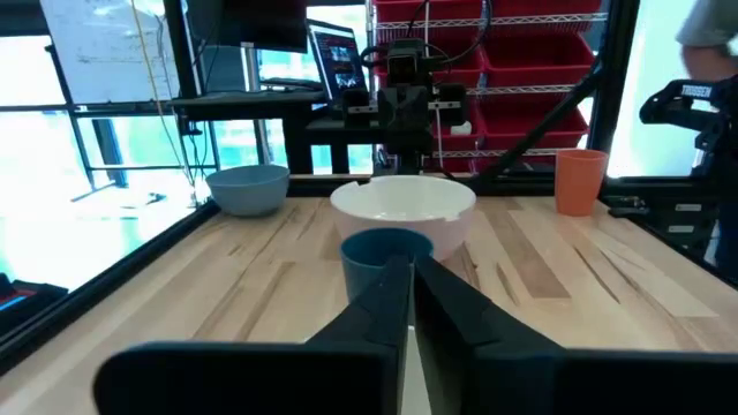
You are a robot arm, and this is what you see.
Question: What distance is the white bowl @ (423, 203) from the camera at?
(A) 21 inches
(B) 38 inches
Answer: (A)

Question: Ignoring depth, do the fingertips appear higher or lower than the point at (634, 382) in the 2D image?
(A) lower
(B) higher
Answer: (B)

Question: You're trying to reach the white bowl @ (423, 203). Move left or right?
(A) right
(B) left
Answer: (A)

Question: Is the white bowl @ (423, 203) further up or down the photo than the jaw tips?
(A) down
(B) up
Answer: (B)

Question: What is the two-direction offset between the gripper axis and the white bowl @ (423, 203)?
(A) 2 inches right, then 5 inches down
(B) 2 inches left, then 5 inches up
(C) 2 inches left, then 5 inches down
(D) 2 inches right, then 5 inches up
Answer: (A)

